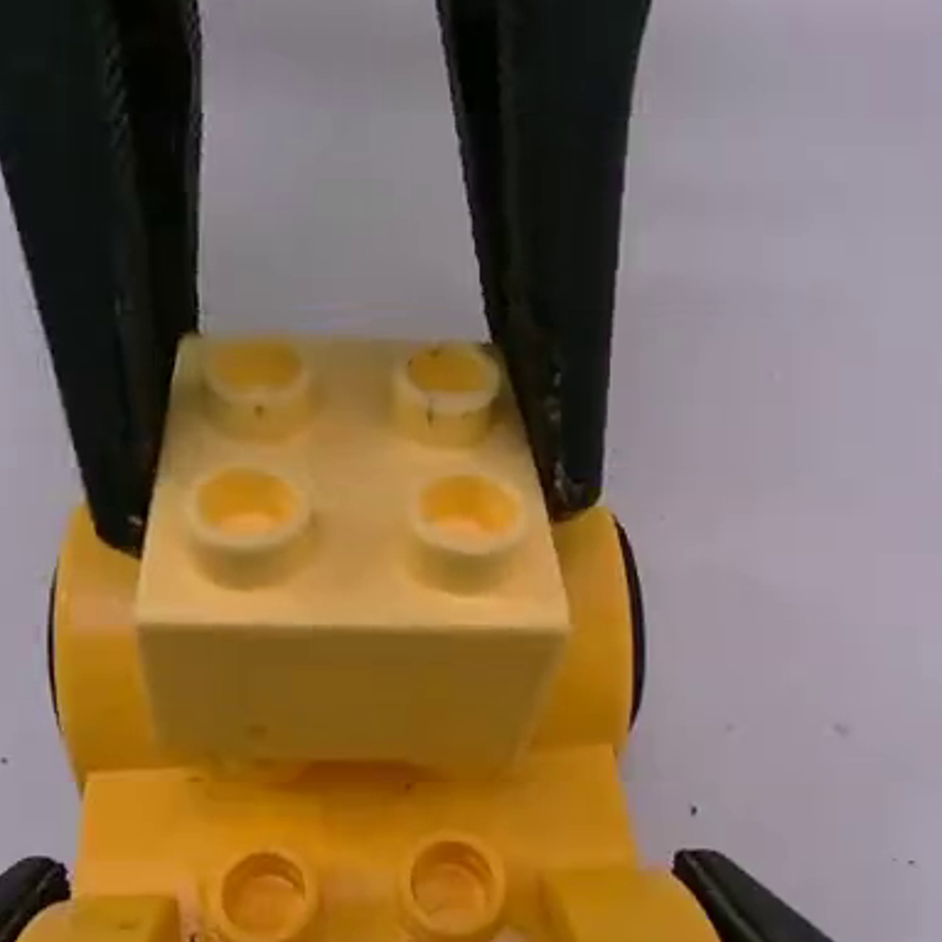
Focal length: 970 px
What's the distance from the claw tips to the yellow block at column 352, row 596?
It's 3.8 cm.
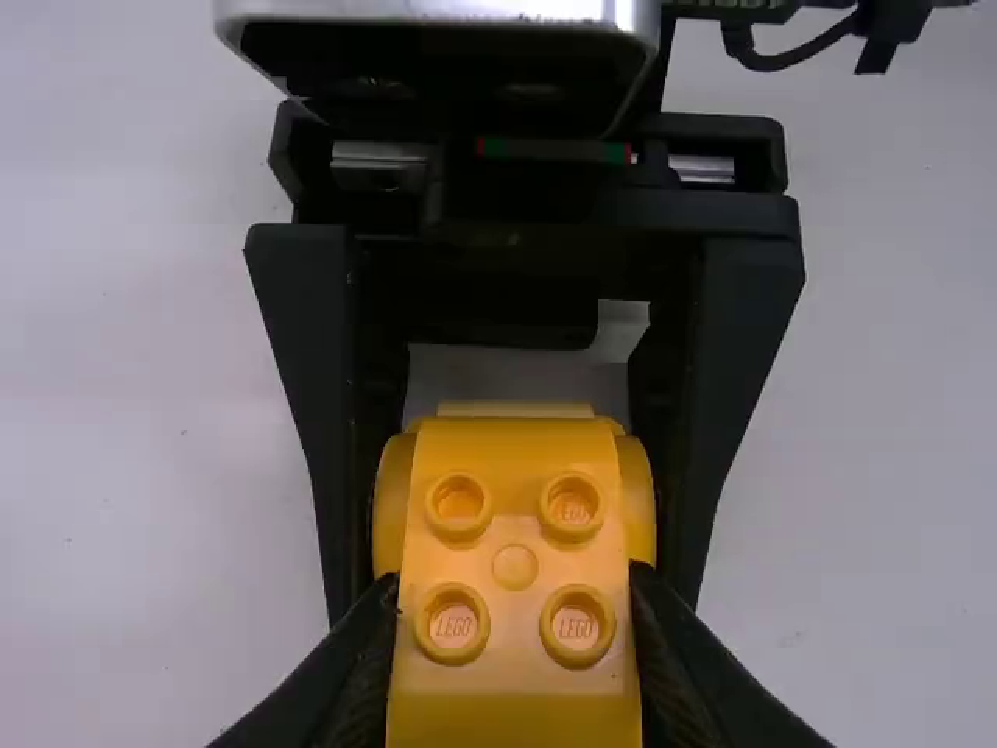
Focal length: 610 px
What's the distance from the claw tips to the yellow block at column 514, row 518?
It's 1.5 cm.
